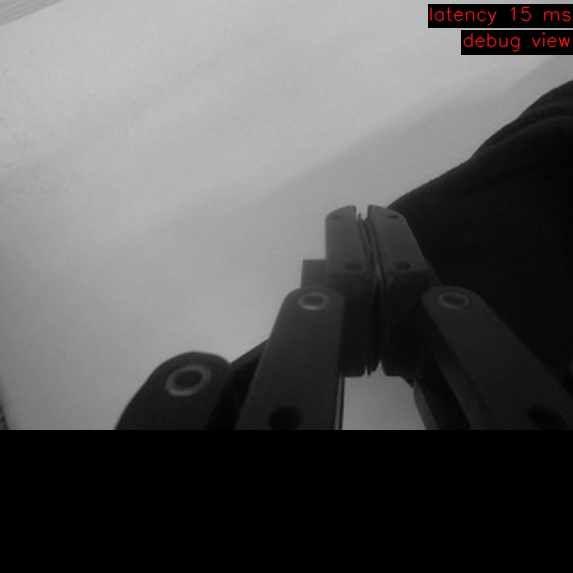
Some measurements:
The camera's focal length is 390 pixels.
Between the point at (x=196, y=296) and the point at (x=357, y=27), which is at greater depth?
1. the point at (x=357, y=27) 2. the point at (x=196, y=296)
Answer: 1
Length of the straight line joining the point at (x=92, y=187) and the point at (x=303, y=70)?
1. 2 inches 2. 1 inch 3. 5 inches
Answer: 3
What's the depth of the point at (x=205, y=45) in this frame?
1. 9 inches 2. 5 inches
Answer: 1
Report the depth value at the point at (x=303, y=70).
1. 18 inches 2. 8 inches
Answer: 2
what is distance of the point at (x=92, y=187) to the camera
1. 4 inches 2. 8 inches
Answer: 2
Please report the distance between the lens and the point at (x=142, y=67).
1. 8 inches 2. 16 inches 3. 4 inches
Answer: 1
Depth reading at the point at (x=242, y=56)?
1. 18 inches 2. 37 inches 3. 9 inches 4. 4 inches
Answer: 3
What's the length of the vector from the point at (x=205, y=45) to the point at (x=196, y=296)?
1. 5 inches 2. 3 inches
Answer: 1
